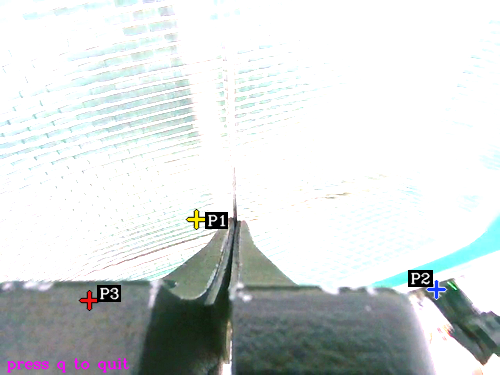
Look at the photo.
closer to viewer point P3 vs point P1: point P3
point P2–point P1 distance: 590mm
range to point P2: 605mm
